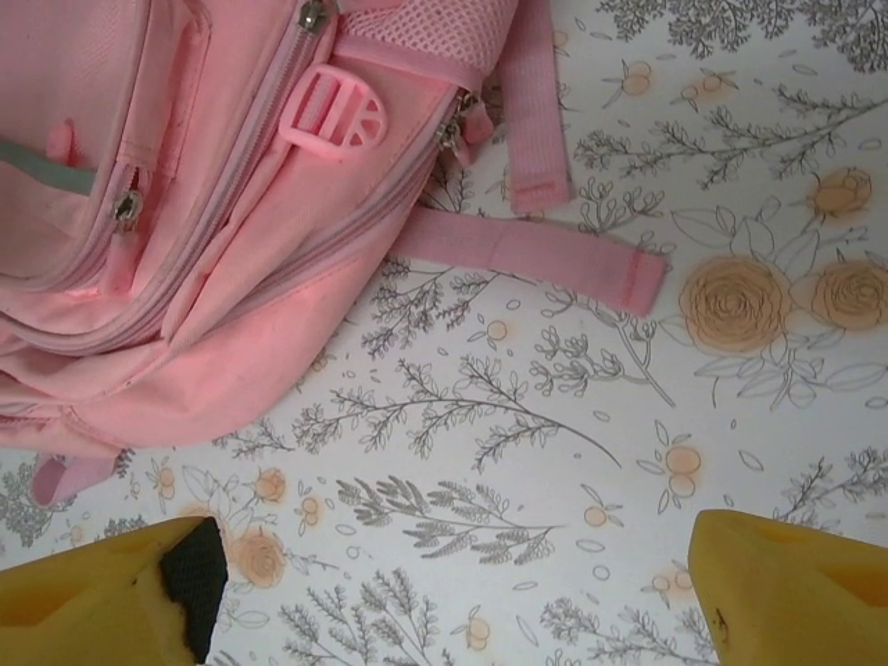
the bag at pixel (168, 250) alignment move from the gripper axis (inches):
4.4 to the left, 0.4 up
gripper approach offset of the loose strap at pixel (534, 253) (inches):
6.5
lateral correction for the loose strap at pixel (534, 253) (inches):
1.5 to the right
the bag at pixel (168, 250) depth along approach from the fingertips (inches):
5.5
